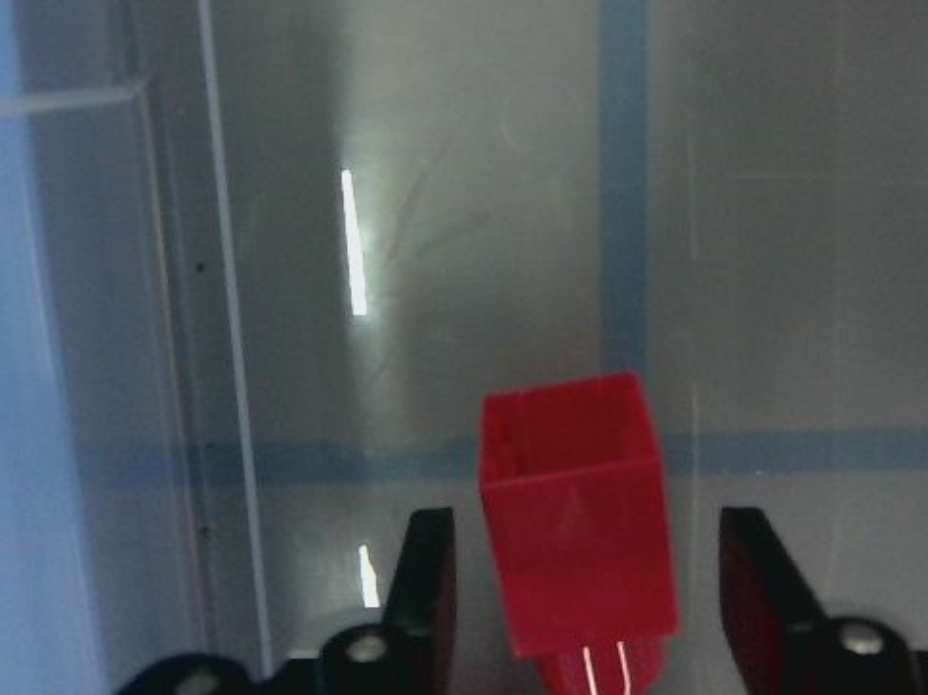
My fingers need to get to the red block at (571,535). Left or right, up or down, forward or back, by how much each? Answer in a sentence.
0.003 m left, 0.008 m up and 0.008 m back to get there.
